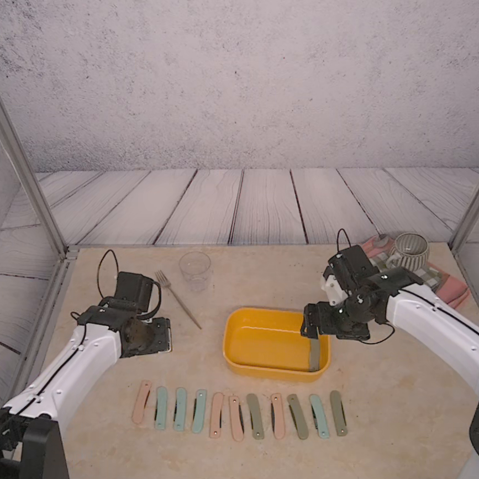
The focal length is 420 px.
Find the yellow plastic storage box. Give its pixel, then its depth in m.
(262, 344), 1.024 m
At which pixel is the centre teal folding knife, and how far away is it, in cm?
(320, 418), 89.2 cm
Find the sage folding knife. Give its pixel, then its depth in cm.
(335, 399), 93.0 cm
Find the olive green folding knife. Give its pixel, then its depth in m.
(252, 407), 0.919 m
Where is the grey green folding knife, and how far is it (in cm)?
(294, 406), 91.8 cm
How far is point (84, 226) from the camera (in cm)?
122.1
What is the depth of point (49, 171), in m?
1.08
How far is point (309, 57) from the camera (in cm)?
87.7
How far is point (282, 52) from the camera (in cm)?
86.9
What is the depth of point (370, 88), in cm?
92.3
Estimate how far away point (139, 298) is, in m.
0.71
